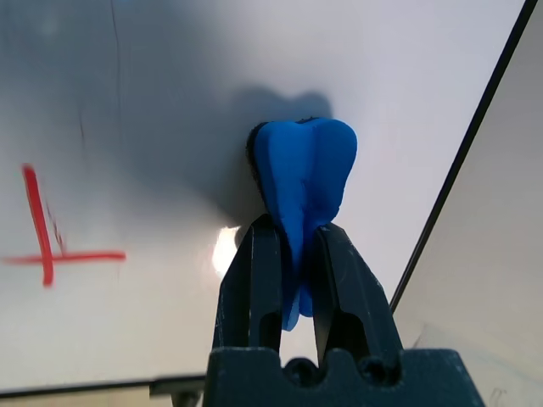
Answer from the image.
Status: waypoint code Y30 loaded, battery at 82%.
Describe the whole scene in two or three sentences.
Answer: A black two-jawed gripper holds a blue, soft-looking eraser in front of a shiny white board. Two red lines cross on the left of the board, and the eraser and gripper cast a shadow on it. A dark edge borders the board on the right, with a plain pale surface beyond it.
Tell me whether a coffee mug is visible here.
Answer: No, there's no coffee mug.
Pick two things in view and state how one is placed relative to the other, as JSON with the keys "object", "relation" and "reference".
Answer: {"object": "red crossed lines", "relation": "on", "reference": "white board"}
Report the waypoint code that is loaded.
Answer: The loaded waypoint code is Y30.
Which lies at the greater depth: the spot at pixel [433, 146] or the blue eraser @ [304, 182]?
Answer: the spot at pixel [433, 146]
